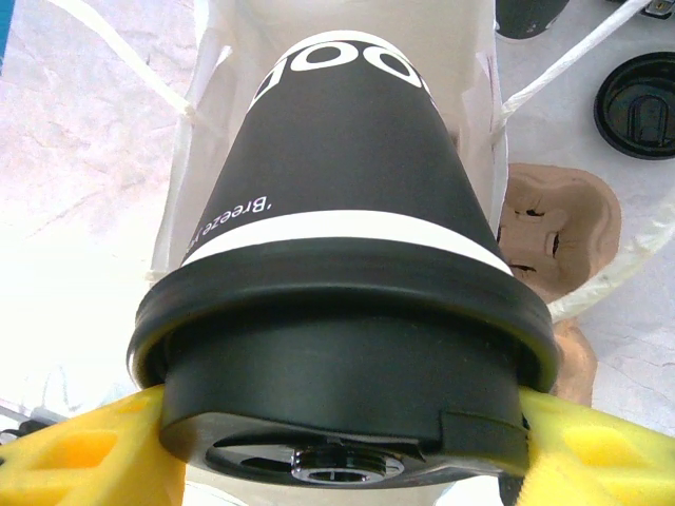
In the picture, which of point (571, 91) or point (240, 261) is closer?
point (240, 261)

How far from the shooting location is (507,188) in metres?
0.322

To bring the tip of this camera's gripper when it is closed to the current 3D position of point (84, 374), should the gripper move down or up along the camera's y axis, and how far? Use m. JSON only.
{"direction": "down", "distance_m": 0.108}

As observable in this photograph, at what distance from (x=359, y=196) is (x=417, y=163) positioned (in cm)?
2.0

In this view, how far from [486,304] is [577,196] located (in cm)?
28.6

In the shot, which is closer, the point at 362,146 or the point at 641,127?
the point at 362,146

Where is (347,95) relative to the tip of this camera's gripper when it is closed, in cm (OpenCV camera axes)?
(0.2, -7.6, 1.3)

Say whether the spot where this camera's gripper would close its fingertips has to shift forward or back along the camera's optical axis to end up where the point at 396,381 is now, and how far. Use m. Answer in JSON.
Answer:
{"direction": "back", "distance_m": 0.031}

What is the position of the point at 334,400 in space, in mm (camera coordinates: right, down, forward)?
(0, 21, 60)

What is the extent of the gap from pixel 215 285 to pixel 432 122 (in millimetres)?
75

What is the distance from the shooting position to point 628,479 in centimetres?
5.6

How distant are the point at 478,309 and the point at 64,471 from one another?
2.62 inches

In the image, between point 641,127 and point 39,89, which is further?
point 39,89

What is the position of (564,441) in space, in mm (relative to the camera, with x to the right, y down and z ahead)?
(37, 30, 66)

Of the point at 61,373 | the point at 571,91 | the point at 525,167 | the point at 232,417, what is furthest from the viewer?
the point at 61,373

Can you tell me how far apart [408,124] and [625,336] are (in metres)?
0.356

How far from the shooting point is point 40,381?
1.656ft

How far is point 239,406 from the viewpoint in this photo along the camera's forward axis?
0.202ft

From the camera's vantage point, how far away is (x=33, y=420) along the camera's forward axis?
505 millimetres

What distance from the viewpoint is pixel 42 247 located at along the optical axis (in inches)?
20.16

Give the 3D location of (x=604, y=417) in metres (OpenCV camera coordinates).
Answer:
(0.049, 0.029, 0.073)

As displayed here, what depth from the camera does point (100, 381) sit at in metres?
0.482

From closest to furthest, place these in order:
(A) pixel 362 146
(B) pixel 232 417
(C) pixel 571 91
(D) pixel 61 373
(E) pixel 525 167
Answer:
(B) pixel 232 417
(A) pixel 362 146
(E) pixel 525 167
(C) pixel 571 91
(D) pixel 61 373

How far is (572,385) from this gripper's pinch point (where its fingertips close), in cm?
27.3

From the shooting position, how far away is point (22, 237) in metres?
0.520

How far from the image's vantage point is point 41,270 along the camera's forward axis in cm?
51.1

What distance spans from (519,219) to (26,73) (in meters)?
0.614
